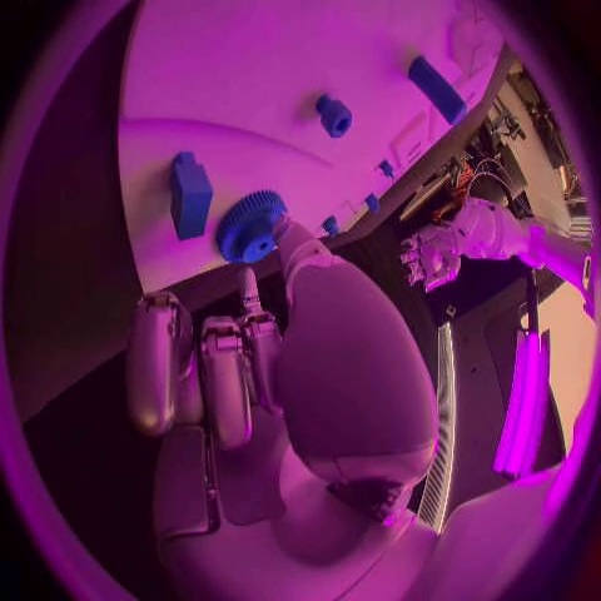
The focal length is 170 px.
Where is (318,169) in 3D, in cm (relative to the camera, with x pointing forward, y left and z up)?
(11.7, -1.8, 8.3)

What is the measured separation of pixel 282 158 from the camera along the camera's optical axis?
8.6 cm

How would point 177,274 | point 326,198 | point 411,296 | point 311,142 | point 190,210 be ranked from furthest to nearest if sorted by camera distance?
point 411,296 > point 326,198 > point 177,274 > point 311,142 > point 190,210

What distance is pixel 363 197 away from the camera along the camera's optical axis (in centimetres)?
24.6

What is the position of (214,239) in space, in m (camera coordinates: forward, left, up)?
(0.115, 0.061, 0.037)

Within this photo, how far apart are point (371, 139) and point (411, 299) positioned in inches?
85.83

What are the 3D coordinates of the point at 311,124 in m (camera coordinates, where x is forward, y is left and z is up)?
(0.068, -0.008, 0.071)

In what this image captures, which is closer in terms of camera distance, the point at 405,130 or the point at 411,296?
the point at 405,130

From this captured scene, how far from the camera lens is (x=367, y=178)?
18.9 centimetres

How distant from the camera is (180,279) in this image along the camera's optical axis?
0.407 ft

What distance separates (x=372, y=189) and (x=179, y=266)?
0.28m

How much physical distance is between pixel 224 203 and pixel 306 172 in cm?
6.2

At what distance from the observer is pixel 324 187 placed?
0.15m

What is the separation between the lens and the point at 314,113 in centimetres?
6.2

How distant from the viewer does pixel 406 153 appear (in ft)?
0.54

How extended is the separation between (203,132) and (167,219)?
4.5 centimetres

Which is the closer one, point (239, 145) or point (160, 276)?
point (239, 145)

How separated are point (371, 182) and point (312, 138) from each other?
0.579ft

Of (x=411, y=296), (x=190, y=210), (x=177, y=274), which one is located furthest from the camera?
(x=411, y=296)

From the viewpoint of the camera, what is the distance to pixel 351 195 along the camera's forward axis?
212 millimetres

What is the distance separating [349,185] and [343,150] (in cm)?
7.9

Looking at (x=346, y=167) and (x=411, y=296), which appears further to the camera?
(x=411, y=296)

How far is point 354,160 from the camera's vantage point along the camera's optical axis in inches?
5.22
